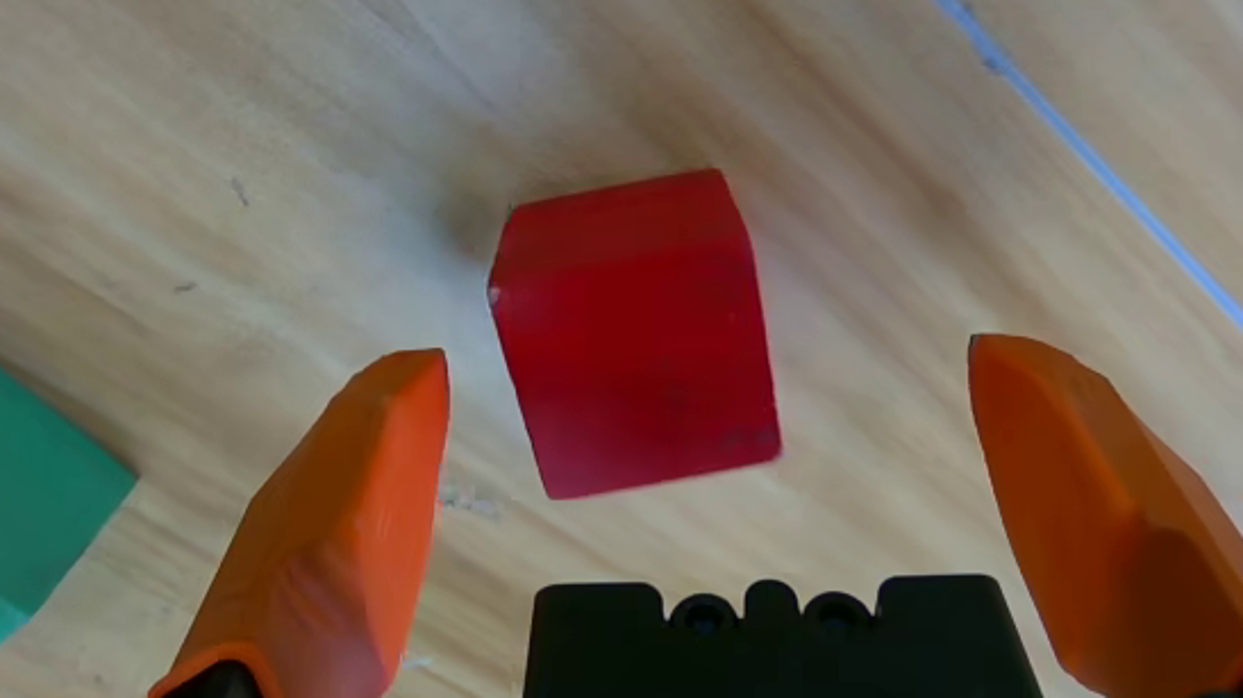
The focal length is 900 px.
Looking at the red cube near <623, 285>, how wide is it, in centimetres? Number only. 3.9
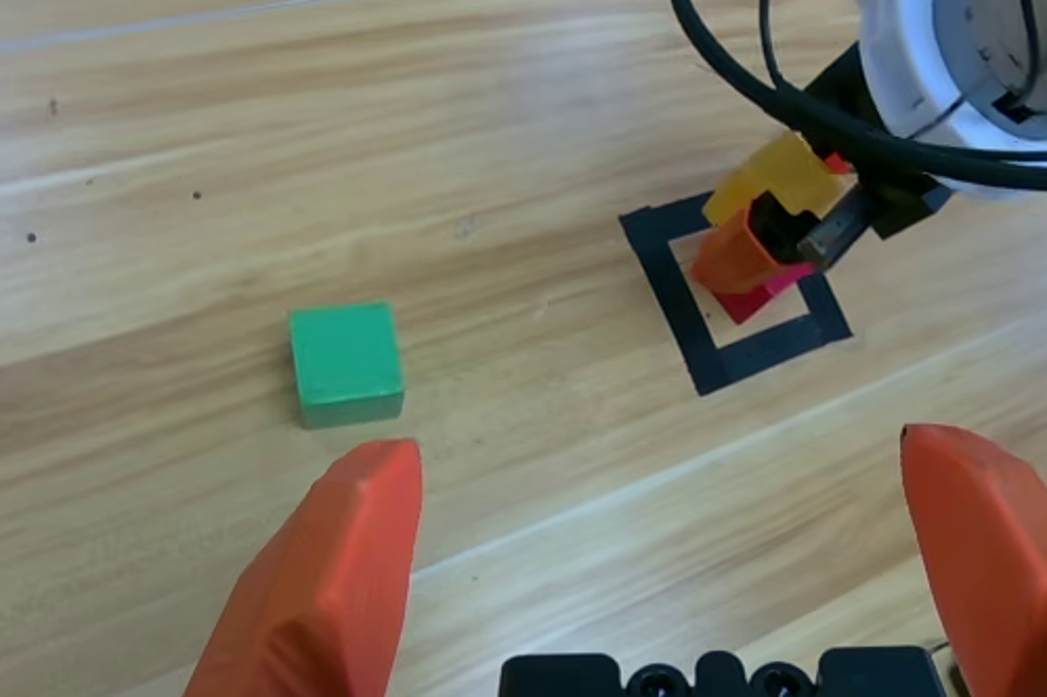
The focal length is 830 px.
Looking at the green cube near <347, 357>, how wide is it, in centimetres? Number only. 3.9
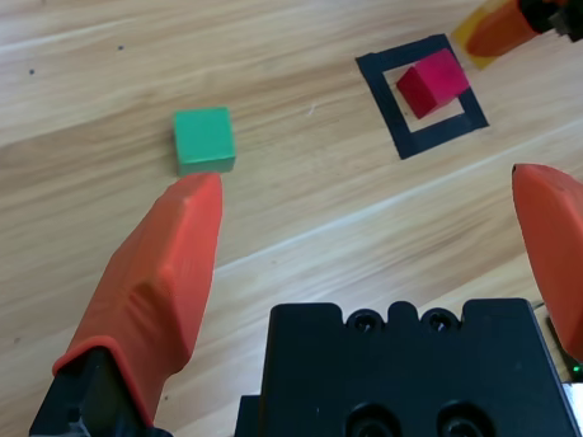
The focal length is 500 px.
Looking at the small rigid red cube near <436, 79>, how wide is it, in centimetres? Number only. 5.4
